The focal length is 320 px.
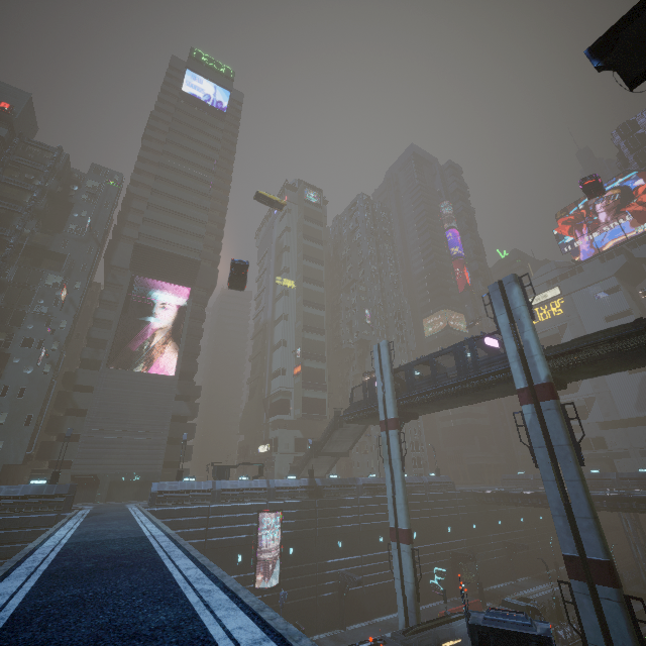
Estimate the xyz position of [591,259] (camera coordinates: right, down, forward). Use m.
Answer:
(64.39, -15.10, 77.31)

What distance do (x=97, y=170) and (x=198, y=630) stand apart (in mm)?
66175

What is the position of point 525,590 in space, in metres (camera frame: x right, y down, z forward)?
(27.14, 35.94, 43.31)

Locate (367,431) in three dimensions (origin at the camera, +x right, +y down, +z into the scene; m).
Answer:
(9.83, 23.75, 70.69)

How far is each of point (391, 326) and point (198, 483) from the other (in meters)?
55.8

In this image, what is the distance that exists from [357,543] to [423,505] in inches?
464

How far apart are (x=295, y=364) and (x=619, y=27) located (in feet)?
195

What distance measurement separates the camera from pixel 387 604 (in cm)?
3712

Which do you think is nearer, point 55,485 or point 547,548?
point 55,485

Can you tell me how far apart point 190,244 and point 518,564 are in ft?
233

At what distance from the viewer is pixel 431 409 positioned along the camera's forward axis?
32.5 metres

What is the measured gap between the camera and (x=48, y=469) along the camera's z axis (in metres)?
37.2

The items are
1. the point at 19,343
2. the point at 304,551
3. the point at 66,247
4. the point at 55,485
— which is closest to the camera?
the point at 55,485

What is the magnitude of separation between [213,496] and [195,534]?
3433 mm

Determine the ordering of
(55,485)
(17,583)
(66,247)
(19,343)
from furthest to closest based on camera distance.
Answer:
(66,247)
(19,343)
(55,485)
(17,583)

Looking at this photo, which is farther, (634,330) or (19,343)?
(19,343)

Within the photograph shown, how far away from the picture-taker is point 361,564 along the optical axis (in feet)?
123

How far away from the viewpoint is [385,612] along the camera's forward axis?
36.7 metres

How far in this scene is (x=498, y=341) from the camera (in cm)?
2859

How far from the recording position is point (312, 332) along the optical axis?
6719 centimetres

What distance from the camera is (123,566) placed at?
8.67 meters

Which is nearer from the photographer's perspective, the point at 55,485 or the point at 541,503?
the point at 55,485

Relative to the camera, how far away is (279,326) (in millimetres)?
68938
